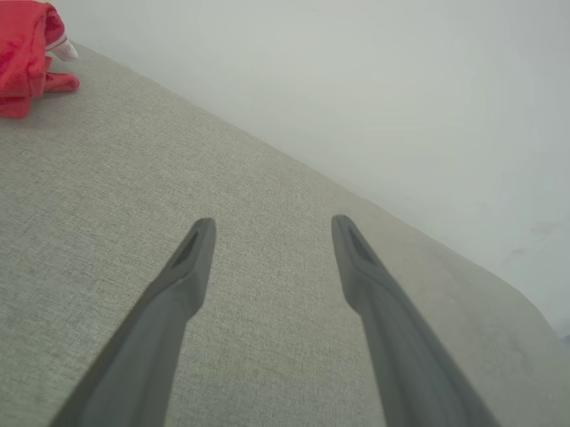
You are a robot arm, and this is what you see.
[INFO] point 512,412 z-depth (cm): 31.3
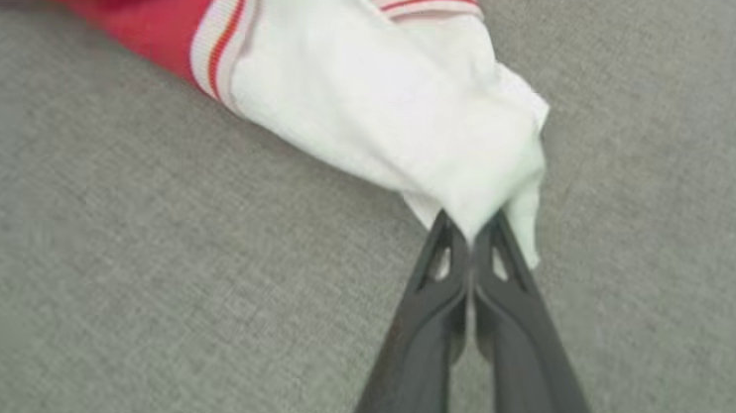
[INFO] point 350,381 z-depth (cm): 14.4
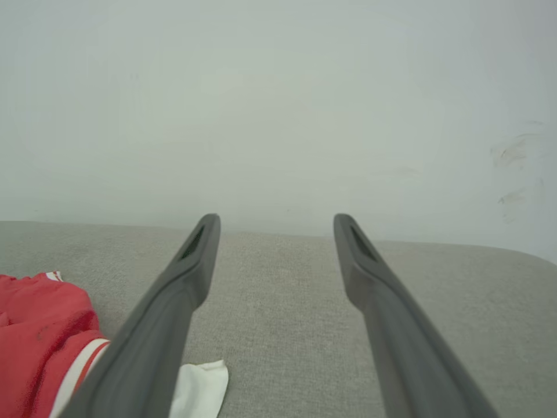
[INFO] point 36,36 z-depth (cm): 55.4
